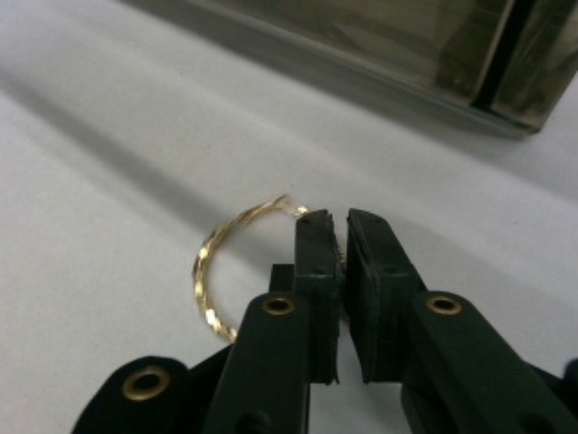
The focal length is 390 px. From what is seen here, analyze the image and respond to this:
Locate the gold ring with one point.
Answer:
(221, 263)

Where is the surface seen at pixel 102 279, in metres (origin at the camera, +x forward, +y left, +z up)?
(0.122, 0.057, -0.019)

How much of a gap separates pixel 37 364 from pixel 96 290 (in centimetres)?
2.5

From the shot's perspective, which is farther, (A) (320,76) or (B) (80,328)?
(A) (320,76)

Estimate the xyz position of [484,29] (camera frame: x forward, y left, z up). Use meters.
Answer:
(0.103, -0.053, 0.051)

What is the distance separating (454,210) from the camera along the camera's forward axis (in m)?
0.115

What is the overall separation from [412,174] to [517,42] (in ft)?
0.147

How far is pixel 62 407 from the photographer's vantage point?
0.106m

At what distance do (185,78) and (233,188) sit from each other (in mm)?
59

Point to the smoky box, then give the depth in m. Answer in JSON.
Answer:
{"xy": [427, 55], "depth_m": 0.122}

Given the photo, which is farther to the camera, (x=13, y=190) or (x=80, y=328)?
(x=13, y=190)

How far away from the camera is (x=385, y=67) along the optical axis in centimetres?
13.7

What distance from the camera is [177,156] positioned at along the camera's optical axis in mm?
141

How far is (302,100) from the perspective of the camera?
0.145 meters

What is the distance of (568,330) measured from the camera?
0.313 ft

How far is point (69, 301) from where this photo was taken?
12.0 cm

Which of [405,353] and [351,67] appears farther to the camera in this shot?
[351,67]

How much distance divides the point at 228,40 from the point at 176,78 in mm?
28

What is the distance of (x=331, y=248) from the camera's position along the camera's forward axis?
8.3 centimetres
